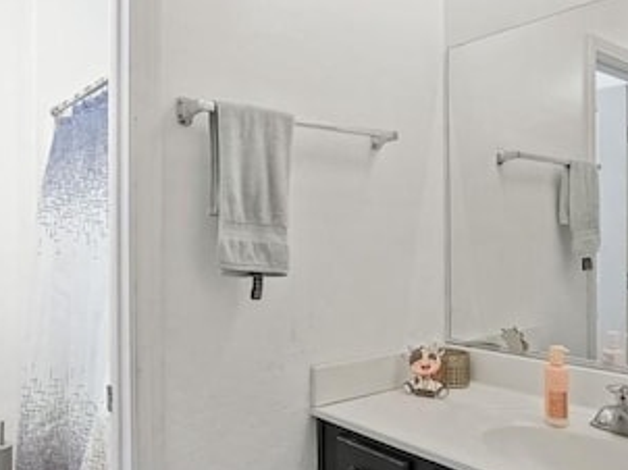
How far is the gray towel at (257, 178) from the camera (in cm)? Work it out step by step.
Endpoints: (252, 105), (252, 274)
Real span ≈ 37.8 cm
Apparent span = 274 − 105 = 169 px
Focal length ≈ 580 px
Distance = focal length × real span / apparent span = 580 × 37.8 / 169 = 129.7 cm
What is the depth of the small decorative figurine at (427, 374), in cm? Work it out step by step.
Endpoints: (425, 344), (425, 397)
Real span ≈ 14.6 cm
Apparent span = 397 − 344 = 53 px
Distance = focal length × real span / apparent span = 580 × 14.6 / 53 = 159.8 cm
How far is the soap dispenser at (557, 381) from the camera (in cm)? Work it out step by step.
Endpoints: (556, 345), (556, 426)
Real span ≈ 19.5 cm
Apparent span = 426 − 345 = 81 px
Distance = focal length × real span / apparent span = 580 × 19.5 / 81 = 139.6 cm
